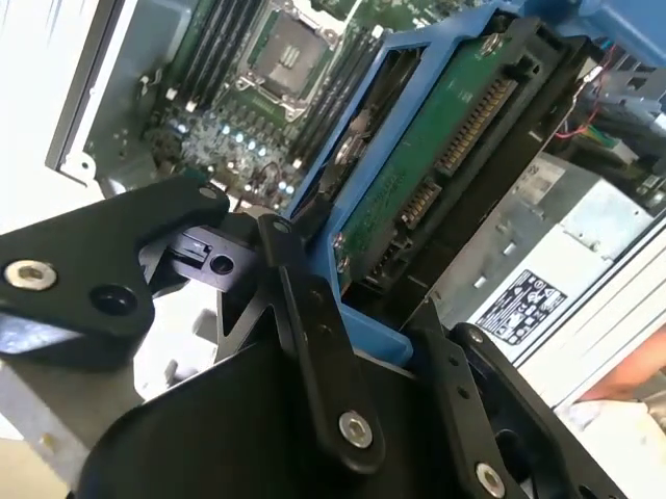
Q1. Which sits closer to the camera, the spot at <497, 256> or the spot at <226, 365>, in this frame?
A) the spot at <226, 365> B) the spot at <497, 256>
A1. A

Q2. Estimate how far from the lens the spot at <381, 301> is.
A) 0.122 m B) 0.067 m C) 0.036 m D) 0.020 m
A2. A

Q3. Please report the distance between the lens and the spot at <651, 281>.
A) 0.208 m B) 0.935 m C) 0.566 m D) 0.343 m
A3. D

